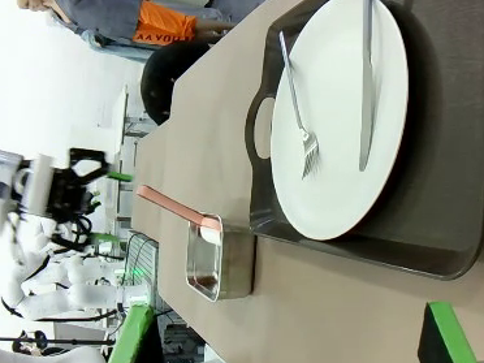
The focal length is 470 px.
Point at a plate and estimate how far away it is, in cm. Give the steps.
Pixel: (323, 204)
Endpoints: (314, 239), (361, 4)
Size in the image = sqrt((361 - 314)^2 + (239 - 4)^2) = 240 px
Actual size: about 24.1 cm
Depth = focal length * actual size / size in the image = 470 * 24.1 / 240 = 47.2 cm
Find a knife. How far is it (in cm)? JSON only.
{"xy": [367, 111], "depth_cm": 42.8}
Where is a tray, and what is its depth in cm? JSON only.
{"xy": [424, 228], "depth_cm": 37.6}
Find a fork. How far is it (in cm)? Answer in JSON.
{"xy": [309, 139], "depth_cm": 52.4}
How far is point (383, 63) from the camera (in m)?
0.41
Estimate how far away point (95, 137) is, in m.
4.63
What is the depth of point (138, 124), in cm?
452.9
